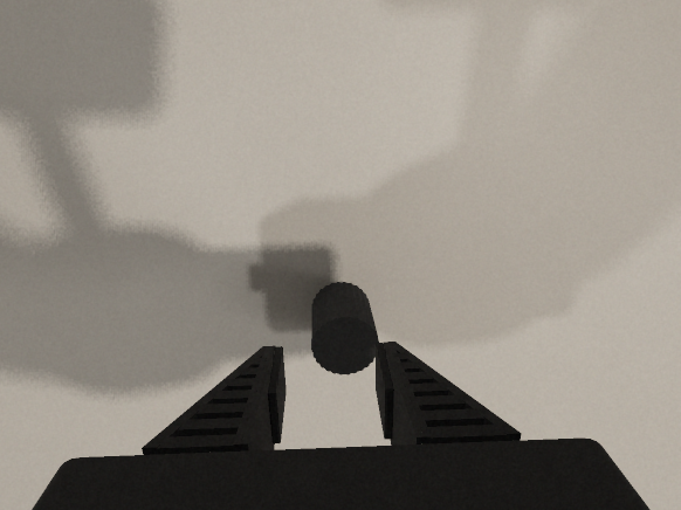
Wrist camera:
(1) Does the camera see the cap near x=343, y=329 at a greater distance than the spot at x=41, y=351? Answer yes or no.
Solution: No.
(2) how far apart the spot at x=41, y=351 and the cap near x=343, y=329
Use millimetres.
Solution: The cap near x=343, y=329 lies at a distance from the spot at x=41, y=351 of about 130 millimetres.
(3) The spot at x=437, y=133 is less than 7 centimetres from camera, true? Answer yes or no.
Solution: No.
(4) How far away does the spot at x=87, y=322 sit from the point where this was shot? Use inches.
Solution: The camera sees the spot at x=87, y=322 at a depth of 7.2 inches.
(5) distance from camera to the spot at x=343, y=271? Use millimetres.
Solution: From the viewpoint of this photo, the spot at x=343, y=271 is 180 millimetres away.
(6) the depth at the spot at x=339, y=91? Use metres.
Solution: The z-distance from the camera to the spot at x=339, y=91 is 0.155 metres.
